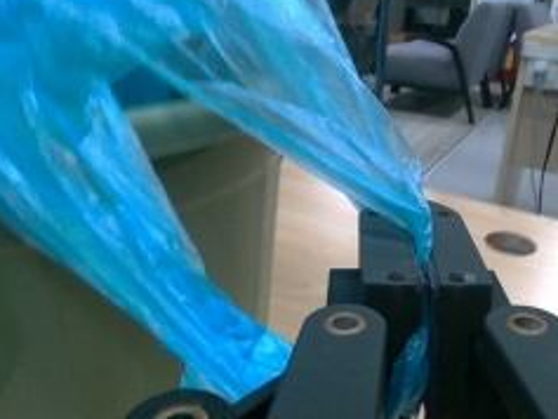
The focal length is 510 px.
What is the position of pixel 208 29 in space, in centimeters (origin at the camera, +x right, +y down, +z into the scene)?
(-1.4, -3.8, 11.2)

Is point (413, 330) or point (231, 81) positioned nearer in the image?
point (413, 330)

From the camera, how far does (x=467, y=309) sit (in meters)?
0.075

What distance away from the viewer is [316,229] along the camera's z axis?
49.9cm

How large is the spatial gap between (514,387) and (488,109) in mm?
3903

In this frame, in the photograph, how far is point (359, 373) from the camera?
6.2 centimetres

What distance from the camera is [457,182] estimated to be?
7.664ft

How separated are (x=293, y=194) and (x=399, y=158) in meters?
0.466

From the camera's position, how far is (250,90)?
109 millimetres

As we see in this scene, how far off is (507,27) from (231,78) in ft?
12.896

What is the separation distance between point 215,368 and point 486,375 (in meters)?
0.051

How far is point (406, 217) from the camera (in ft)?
0.324

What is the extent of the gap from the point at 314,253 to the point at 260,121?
35.9 centimetres

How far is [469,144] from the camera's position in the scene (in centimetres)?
285.1

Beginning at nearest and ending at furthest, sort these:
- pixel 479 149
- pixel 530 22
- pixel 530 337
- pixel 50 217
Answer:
1. pixel 530 337
2. pixel 50 217
3. pixel 479 149
4. pixel 530 22

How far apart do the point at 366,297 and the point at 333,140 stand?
0.038 m

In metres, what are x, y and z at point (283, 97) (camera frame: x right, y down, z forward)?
(0.001, -0.023, 0.108)

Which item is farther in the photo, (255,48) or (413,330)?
(255,48)

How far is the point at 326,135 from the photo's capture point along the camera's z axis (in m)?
0.107

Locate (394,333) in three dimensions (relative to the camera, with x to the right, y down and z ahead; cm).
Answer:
(1.9, 2.0, 8.2)

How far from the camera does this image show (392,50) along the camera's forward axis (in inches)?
128.85

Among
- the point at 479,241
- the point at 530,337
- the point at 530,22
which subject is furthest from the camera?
the point at 530,22
